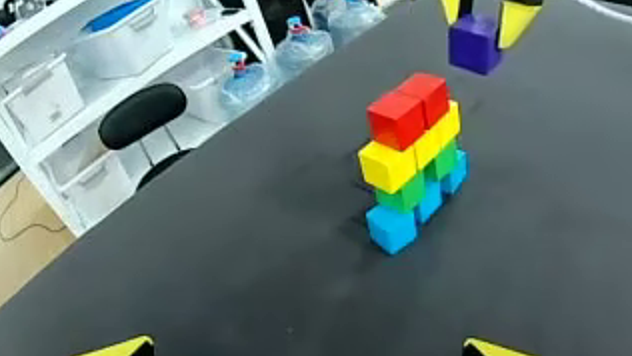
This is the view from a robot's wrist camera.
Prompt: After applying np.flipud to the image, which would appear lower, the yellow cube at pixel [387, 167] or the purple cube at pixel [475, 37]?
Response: the purple cube

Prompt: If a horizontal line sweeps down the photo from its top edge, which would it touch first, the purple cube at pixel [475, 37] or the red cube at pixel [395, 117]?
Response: the purple cube

